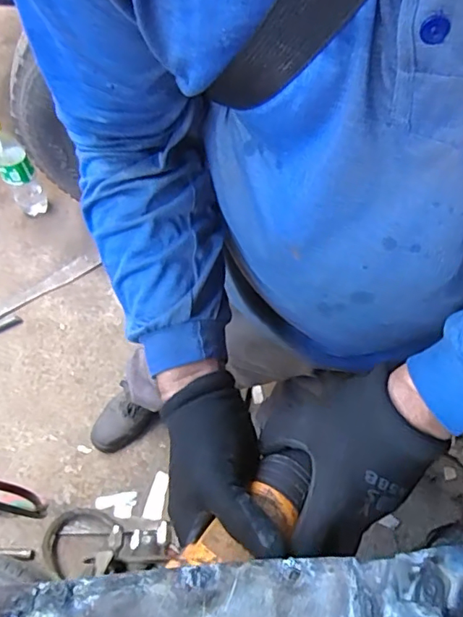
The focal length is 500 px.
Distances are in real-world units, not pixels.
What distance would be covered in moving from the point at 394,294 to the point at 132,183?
0.22 m

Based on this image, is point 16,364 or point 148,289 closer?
point 148,289

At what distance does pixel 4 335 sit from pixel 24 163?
550 mm

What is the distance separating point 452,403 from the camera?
1.125 ft

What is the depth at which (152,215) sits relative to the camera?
39.4cm

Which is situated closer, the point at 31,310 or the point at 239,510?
the point at 239,510

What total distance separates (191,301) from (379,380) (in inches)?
6.12

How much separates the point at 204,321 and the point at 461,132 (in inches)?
9.33

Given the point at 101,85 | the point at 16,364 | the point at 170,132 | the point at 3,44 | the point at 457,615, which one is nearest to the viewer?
the point at 457,615

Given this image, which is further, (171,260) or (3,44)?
(3,44)

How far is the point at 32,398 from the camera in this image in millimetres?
1400

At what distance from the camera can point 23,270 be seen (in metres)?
1.62

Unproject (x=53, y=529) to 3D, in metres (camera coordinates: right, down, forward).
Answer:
(-0.430, 0.533, 1.213)

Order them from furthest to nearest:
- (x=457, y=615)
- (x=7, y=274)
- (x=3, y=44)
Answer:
1. (x=3, y=44)
2. (x=7, y=274)
3. (x=457, y=615)

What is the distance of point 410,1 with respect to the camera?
203 millimetres

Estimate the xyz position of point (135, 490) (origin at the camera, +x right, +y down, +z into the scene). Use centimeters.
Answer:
(-24.3, 46.0, 127.1)

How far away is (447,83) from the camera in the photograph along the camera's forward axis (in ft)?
0.73

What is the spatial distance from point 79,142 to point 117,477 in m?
1.06

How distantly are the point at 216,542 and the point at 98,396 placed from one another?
3.637 ft

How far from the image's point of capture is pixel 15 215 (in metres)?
1.75

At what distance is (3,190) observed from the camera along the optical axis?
181.9 centimetres

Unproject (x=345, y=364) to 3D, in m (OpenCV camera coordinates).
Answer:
(0.126, 0.062, 0.556)

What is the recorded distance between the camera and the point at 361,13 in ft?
0.71
